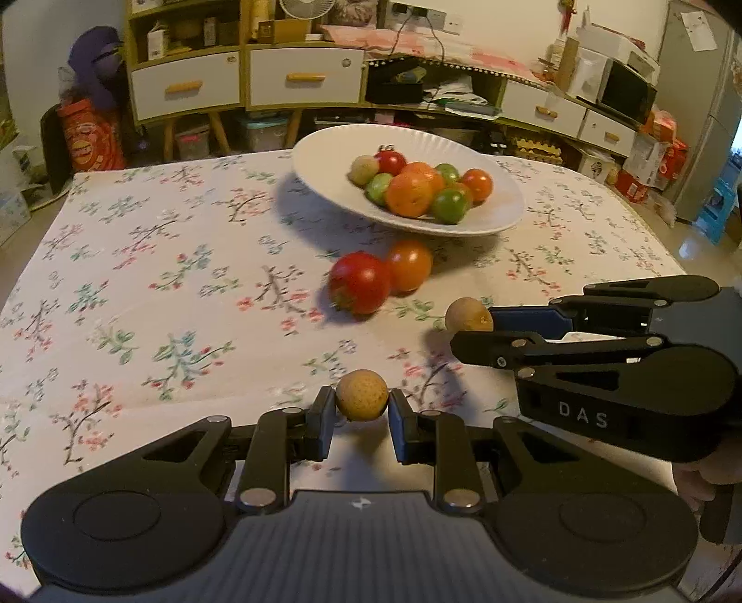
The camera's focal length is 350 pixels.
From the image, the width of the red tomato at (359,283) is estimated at 3.7cm.
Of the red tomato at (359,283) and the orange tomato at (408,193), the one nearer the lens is the red tomato.
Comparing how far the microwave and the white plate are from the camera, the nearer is the white plate.
